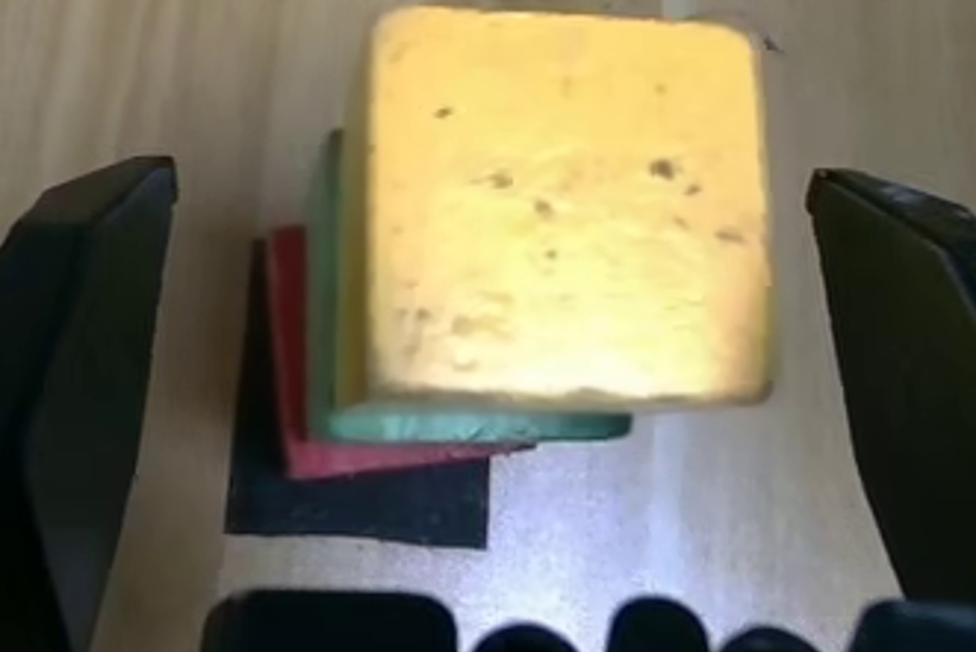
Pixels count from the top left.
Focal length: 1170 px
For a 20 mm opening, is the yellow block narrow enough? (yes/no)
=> no
